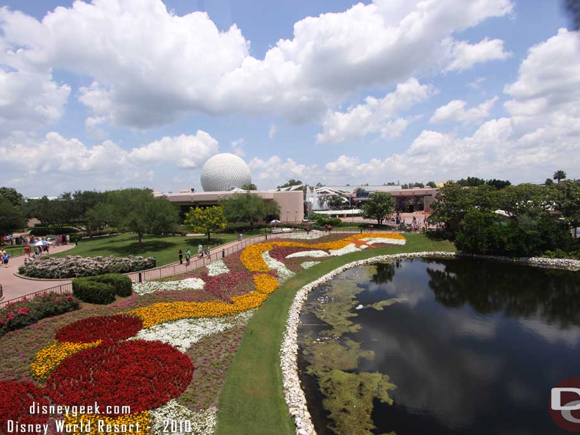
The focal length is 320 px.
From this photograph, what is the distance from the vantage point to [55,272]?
79.0 feet

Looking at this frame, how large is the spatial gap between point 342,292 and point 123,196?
33.9 meters

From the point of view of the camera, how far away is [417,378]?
1401 cm

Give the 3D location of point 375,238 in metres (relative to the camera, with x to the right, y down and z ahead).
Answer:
(11.85, 2.92, 43.74)

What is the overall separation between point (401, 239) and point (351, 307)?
24.3 meters

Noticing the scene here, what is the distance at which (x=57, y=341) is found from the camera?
14.6m

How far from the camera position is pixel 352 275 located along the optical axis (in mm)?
30387

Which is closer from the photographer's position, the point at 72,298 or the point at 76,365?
the point at 76,365

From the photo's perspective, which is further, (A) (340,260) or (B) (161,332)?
(A) (340,260)

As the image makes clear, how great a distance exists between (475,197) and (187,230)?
3884 cm

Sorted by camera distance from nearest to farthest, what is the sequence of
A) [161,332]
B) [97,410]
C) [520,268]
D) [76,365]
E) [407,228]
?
[97,410], [76,365], [161,332], [520,268], [407,228]

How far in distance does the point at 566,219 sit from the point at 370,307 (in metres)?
28.1

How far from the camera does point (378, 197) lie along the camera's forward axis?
50.9 meters

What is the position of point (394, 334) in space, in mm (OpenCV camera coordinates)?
(5924, 6626, 17995)

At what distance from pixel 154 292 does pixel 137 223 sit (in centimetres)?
1526

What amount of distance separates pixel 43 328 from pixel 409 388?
1764cm

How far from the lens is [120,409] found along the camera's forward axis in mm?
10743

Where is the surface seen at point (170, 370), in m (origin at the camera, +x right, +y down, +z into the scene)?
(-4.91, 6.32, 12.98)

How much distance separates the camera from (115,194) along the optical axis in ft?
162

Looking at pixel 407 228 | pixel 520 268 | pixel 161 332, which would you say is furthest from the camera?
pixel 407 228

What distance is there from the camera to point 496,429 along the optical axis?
11.4m

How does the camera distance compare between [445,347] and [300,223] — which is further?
[300,223]

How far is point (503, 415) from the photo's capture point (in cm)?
1204
